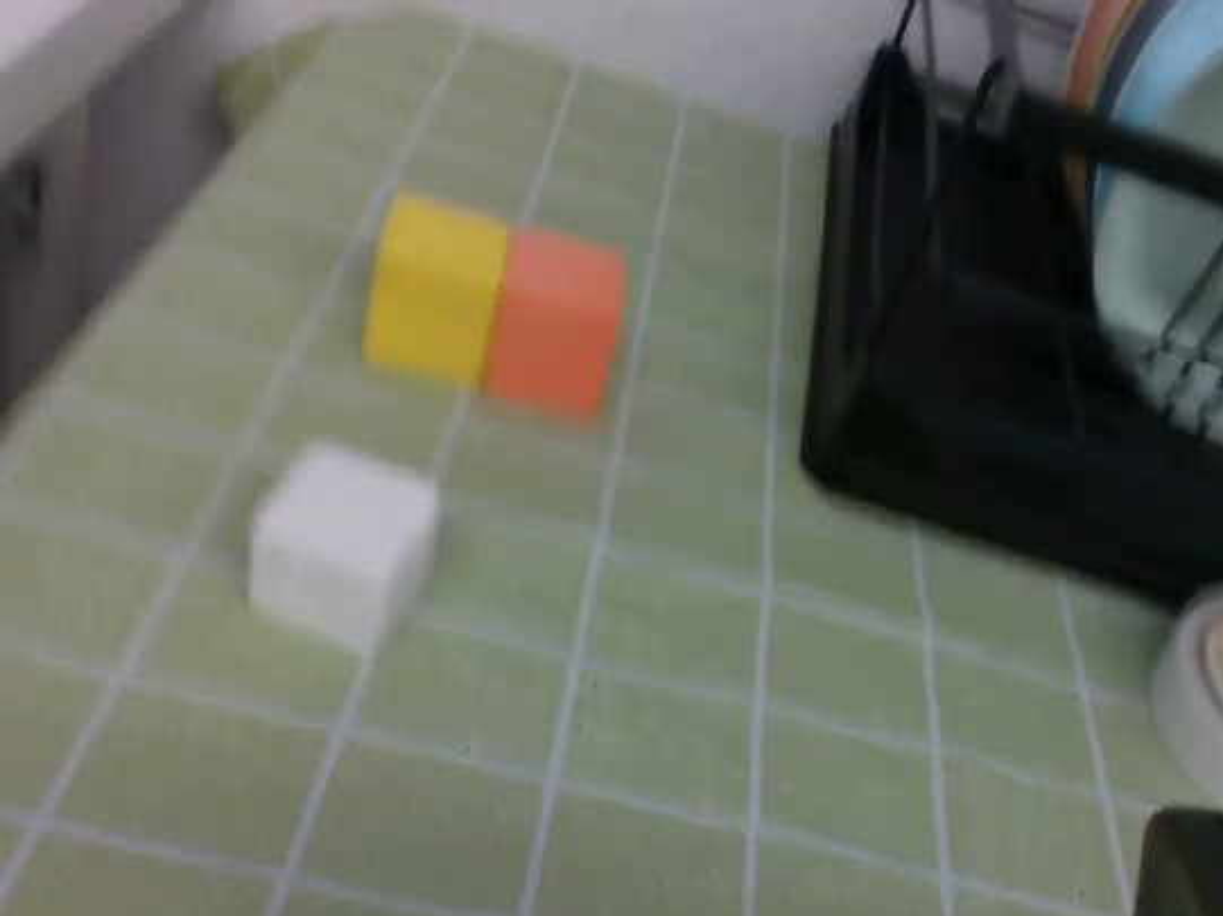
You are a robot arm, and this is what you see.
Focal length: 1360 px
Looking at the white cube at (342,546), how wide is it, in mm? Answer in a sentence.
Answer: The white cube at (342,546) has a width of 44 mm.
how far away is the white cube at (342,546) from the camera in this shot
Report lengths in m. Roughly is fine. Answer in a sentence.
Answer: The white cube at (342,546) sits 0.32 m from the camera.
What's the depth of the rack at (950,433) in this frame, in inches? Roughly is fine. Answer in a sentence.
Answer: The camera is separated from the rack at (950,433) by 17 in.
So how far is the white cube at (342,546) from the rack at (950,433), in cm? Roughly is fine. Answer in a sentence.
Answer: The distance of the white cube at (342,546) from the rack at (950,433) is about 20 cm.
